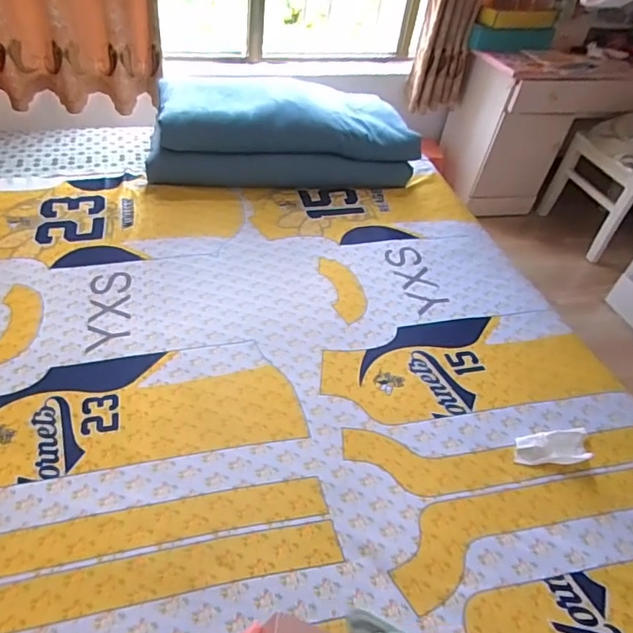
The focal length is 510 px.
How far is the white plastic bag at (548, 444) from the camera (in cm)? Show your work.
Endpoints: (514, 461), (591, 452)
Physical span ≈ 14.0 cm
Span in pixels = √((591 − 514)² + (461 − 452)²) = 78 px
Depth = focal length × physical span / span in pixels = 510 × 14.0 / 78 = 91.5 cm
